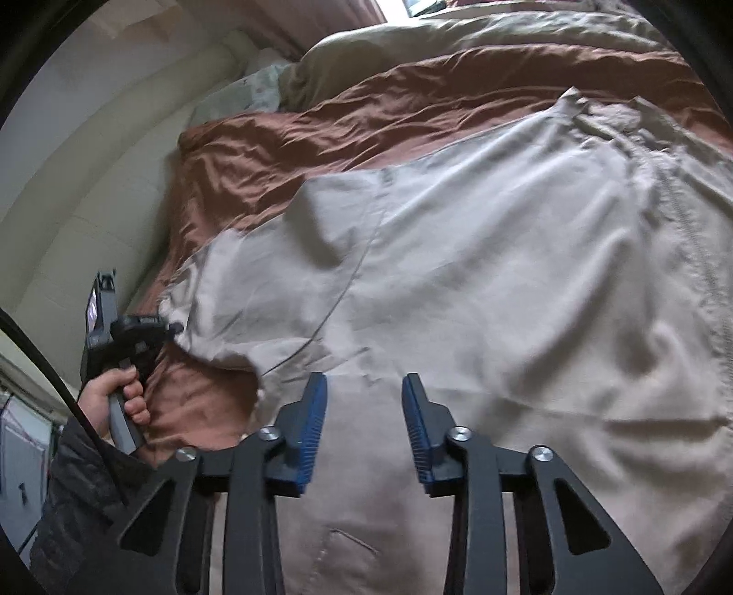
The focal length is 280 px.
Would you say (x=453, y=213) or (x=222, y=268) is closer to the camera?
(x=453, y=213)

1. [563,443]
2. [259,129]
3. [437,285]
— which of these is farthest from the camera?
[259,129]

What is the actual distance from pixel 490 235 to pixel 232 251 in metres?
0.343

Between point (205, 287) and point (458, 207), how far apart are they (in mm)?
321

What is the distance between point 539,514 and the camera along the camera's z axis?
49 millimetres

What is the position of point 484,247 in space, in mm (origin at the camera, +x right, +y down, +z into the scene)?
(80, -46, 188)

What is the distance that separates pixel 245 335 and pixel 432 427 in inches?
8.88

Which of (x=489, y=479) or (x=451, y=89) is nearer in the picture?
(x=489, y=479)

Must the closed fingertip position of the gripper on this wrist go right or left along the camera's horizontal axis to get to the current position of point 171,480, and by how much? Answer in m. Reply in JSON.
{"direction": "left", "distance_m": 0.051}

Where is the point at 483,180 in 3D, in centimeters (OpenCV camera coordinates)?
(10.4, -11.8, 22.9)

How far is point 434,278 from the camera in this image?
0.629ft

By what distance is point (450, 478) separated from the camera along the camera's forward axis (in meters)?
0.066

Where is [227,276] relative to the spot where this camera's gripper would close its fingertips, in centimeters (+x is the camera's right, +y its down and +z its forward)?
(-17.6, -8.5, 22.0)

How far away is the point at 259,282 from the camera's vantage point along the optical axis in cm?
29.8

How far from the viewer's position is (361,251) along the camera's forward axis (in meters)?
0.244

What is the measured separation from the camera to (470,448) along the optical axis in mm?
71

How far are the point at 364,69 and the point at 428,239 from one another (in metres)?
0.734

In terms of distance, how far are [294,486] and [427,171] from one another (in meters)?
0.292

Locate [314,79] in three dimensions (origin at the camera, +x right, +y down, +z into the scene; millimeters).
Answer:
(-154, -702, 673)

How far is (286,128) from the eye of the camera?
552 millimetres

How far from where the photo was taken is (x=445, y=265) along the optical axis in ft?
0.630

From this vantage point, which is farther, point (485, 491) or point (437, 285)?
point (437, 285)

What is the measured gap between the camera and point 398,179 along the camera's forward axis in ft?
0.932

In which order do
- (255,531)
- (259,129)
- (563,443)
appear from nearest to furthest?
1. (255,531)
2. (563,443)
3. (259,129)

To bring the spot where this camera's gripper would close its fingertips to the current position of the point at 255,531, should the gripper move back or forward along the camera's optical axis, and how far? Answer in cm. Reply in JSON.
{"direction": "back", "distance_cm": 8.4}

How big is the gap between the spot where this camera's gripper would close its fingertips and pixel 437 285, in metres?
0.094

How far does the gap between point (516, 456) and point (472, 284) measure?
129 mm
